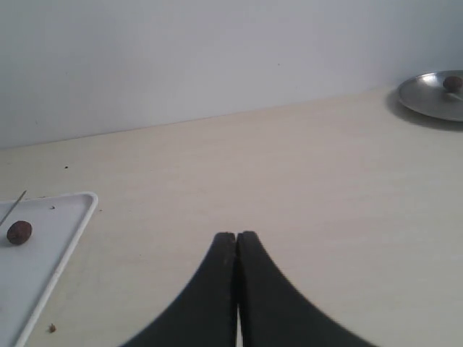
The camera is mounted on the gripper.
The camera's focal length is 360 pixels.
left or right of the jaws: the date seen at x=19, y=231 left
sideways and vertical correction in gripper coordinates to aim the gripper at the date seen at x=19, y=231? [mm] 247 mm to the left, 155 mm down
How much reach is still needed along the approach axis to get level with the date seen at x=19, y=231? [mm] approx. 270 mm
